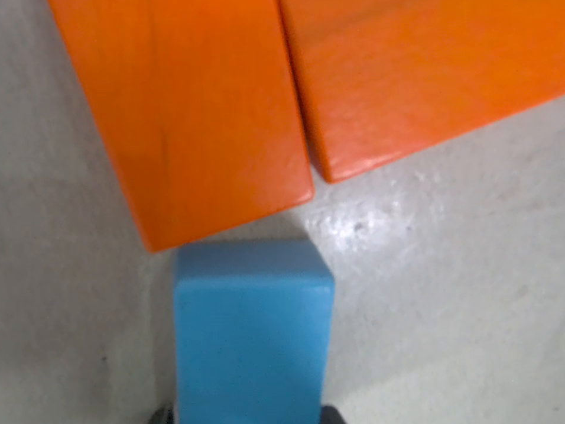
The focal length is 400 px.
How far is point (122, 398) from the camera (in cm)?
9.4
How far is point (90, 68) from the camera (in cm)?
6.0
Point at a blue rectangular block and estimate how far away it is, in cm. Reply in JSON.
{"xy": [253, 294], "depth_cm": 7.2}
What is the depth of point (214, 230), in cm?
7.1
